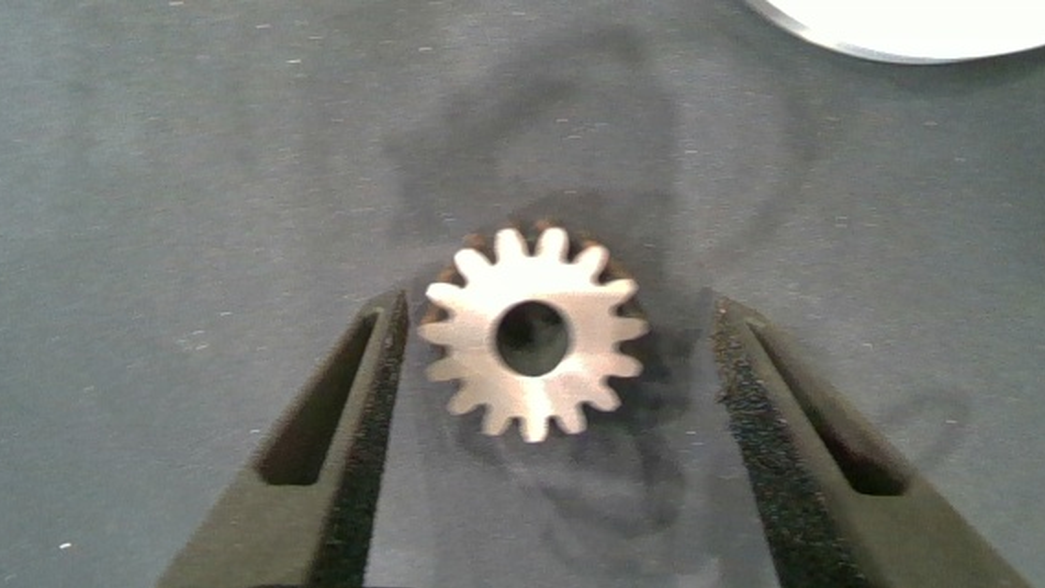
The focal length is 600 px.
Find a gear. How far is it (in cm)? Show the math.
Pixel: (531, 294)
Edges: (510, 228), (553, 418)
Apparent size = sqrt((553 - 510)^2 + (418 - 228)^2) = 195 px
True size ≈ 3.7 cm
Depth = focal length * true size / apparent size = 600 * 3.7 / 195 = 11.4 cm
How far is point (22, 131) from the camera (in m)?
0.123
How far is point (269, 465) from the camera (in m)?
0.080
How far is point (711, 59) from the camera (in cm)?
12.1
